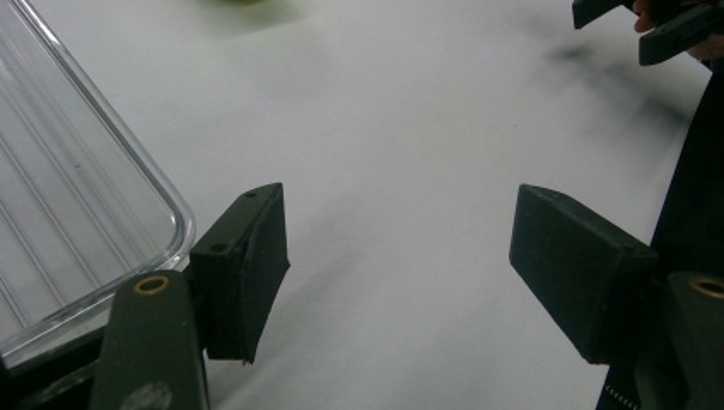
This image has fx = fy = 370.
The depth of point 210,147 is 16.8 cm.
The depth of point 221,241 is 7.4 cm.
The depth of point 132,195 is 14.5 cm.
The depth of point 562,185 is 23.6 cm.
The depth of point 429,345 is 15.3 cm.
